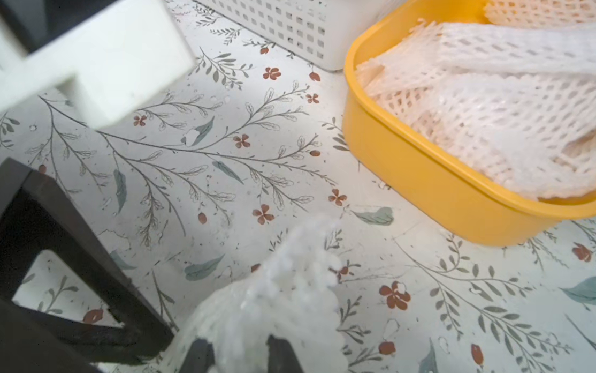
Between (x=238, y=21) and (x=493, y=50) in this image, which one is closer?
(x=493, y=50)

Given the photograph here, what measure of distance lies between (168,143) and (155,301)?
4.55 inches

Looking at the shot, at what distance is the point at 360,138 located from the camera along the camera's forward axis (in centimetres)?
25.8

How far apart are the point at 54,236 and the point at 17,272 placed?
0.049 feet

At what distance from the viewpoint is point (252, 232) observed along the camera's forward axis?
0.244 m

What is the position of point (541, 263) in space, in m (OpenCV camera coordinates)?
(0.152, 0.044, 0.263)

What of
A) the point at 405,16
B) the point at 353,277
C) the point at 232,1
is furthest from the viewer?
the point at 232,1

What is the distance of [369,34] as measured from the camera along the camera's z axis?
262 millimetres

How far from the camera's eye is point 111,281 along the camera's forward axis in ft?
0.386

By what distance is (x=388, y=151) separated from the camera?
0.798 ft

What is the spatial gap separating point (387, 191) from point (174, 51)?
0.736 feet

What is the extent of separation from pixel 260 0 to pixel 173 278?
8.77 inches

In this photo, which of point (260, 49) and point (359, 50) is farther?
point (260, 49)

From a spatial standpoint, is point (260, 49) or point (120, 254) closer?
point (120, 254)

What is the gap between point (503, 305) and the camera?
0.245m

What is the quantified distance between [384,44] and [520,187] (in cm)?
13.6

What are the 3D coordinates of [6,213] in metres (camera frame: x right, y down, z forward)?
(-0.081, 0.007, 0.089)

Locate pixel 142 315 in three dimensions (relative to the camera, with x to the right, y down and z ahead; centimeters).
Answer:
(-5.9, 4.5, 13.1)

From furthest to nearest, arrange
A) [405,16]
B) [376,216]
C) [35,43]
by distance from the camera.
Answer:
[405,16]
[376,216]
[35,43]

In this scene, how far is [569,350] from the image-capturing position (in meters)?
0.237

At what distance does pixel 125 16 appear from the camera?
66mm

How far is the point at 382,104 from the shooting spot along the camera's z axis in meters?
0.251

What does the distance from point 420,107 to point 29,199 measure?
21.4cm
